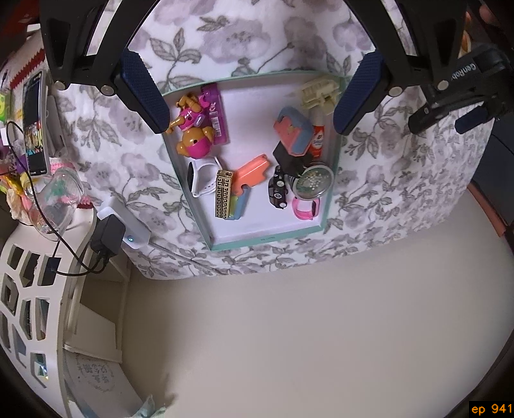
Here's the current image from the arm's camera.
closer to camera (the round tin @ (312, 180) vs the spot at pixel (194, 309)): round tin @ (312, 180)
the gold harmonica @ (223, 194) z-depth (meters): 0.275
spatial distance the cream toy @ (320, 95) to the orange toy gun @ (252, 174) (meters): 0.140
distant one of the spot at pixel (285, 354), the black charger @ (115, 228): spot at pixel (285, 354)
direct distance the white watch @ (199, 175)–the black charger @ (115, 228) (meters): 0.184
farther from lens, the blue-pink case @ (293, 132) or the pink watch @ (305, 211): pink watch
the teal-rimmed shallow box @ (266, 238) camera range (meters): 0.384
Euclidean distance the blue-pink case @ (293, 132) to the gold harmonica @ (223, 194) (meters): 0.131
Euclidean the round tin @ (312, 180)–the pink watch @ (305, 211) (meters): 0.101
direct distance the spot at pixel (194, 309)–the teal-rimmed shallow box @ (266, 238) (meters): 0.304
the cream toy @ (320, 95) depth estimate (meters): 0.195
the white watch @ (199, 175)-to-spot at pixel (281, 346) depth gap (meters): 0.119
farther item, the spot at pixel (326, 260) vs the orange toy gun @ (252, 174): spot at pixel (326, 260)
